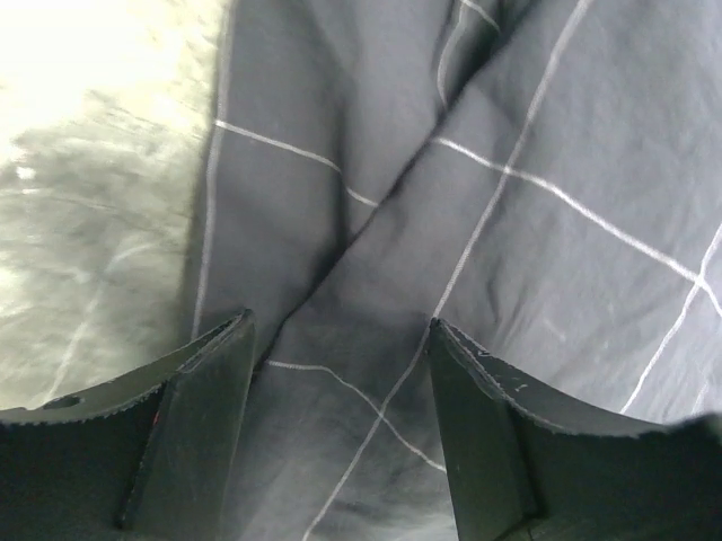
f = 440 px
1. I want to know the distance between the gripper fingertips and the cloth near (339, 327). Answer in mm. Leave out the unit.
3
